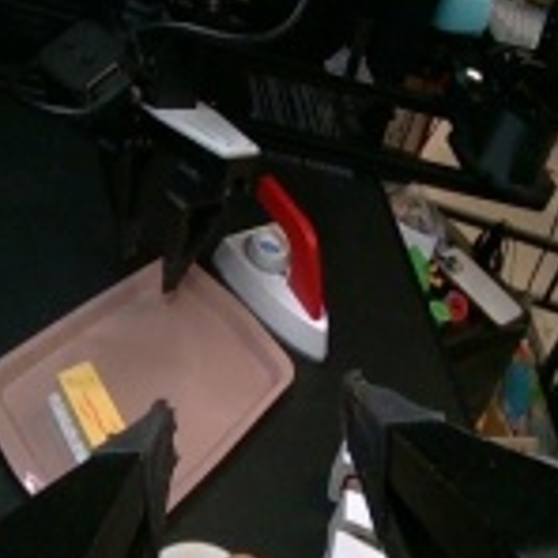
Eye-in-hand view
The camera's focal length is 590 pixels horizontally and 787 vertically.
| the plate seen at (x=137, y=386) distance from lens | 41cm |
| true distance the plate seen at (x=137, y=386) to pixel (x=446, y=254) | 58cm |
| pixel (x=314, y=427) z distance from camera | 44cm |
| measured depth of pixel (x=461, y=24) | 92cm |
| Euclidean distance pixel (x=269, y=492) to pixel (x=224, y=495) | 3cm |
